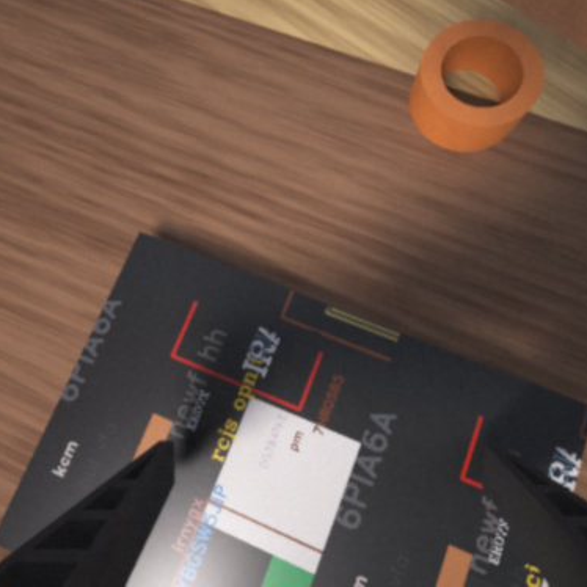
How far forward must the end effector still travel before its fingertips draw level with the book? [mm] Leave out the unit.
8
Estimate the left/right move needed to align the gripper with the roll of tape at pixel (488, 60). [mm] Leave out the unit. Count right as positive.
+71
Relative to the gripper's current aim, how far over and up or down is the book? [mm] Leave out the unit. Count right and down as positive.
(-13, -4)
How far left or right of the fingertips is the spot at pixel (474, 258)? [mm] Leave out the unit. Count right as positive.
+62
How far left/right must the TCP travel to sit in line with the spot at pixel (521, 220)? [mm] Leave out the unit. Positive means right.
+82
